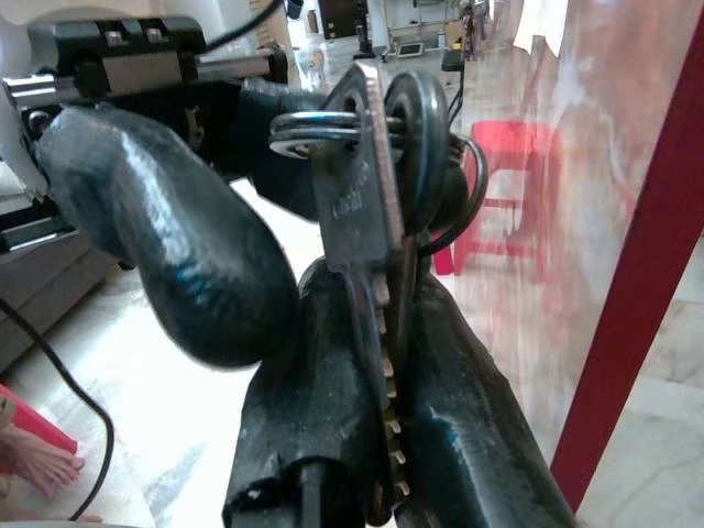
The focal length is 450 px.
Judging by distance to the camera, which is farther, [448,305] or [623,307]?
[623,307]

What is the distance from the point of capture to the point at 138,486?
0.977 metres

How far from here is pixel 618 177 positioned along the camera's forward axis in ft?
0.434

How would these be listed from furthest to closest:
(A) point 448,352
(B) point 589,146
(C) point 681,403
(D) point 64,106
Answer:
1. (C) point 681,403
2. (B) point 589,146
3. (D) point 64,106
4. (A) point 448,352

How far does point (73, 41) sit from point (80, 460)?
1.190m

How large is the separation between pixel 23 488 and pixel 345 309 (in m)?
1.214

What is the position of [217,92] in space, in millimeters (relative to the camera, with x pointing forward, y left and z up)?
(141, 43, 53)

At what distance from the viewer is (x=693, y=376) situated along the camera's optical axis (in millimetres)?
945

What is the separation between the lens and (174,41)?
0.406ft

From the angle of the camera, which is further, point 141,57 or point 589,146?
point 589,146

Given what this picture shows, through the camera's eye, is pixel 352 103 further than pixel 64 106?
No

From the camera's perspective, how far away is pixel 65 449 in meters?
1.016

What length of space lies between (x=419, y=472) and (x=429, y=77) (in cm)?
5.6

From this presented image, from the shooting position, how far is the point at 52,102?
107 mm

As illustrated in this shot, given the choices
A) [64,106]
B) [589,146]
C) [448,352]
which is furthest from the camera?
[589,146]

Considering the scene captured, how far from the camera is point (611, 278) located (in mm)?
137

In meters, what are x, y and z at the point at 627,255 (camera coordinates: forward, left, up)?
(0.130, -0.082, 0.001)

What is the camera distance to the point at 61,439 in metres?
1.010

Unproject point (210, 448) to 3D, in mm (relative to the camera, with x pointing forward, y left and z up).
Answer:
(1025, 326, -441)

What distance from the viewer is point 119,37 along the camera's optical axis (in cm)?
11.3
